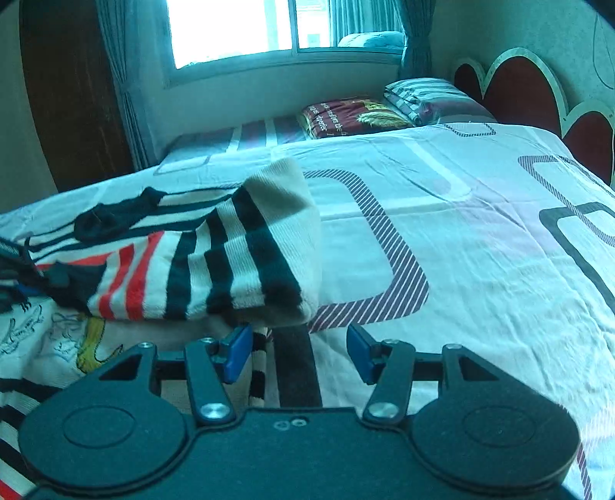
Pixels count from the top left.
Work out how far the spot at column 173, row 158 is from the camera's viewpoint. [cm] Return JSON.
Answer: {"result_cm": 134.4}
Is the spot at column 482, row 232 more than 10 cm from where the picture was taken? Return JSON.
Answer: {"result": true}
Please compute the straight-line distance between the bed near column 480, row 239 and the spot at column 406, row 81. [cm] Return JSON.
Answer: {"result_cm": 166.5}
